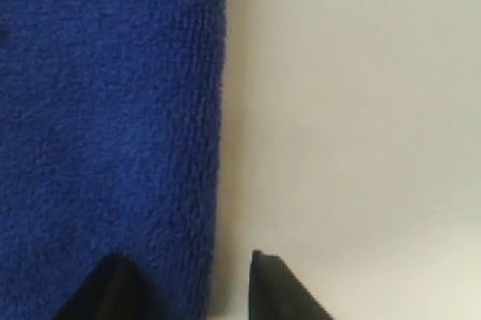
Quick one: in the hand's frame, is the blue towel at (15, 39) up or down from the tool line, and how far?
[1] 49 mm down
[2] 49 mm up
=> [2] 49 mm up
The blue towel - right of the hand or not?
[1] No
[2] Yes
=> [1] No
